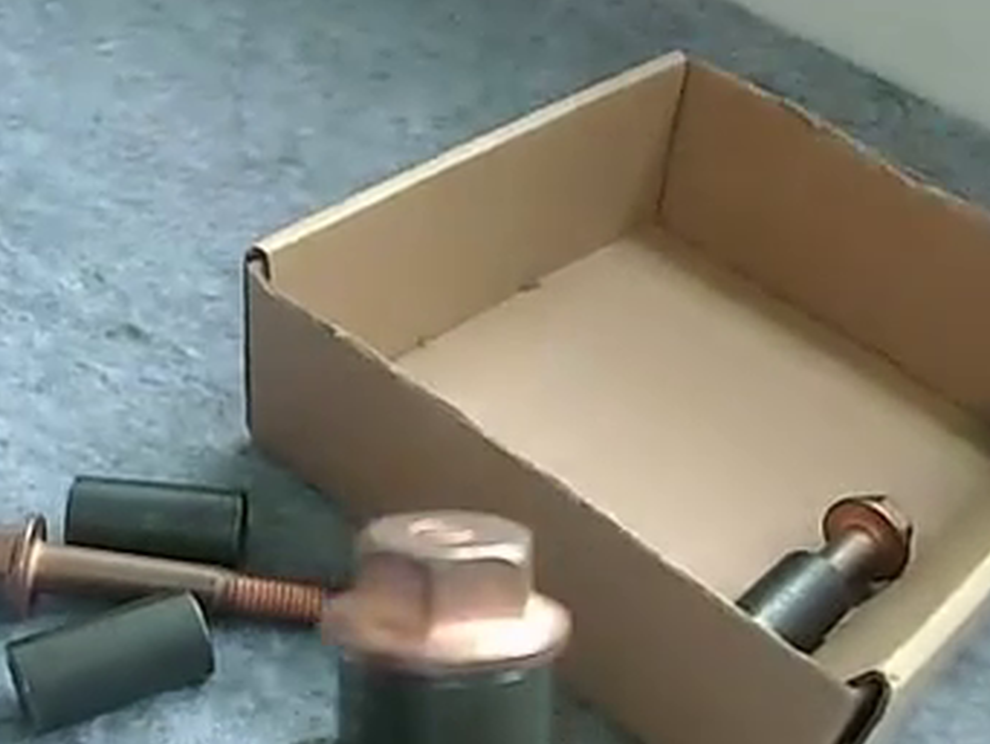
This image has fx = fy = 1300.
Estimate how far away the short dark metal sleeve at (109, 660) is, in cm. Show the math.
Actual size ≈ 3.5 cm
Edge pixels: (14, 691), (207, 630)
Apparent size = √((207 − 14)² + (691 − 630)²) = 202 px
Depth = focal length × actual size ÷ apparent size = 1300 × 3.5 ÷ 202 = 22.5 cm
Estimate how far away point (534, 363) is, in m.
0.330
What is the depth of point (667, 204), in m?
0.375
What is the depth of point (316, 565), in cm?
27.6
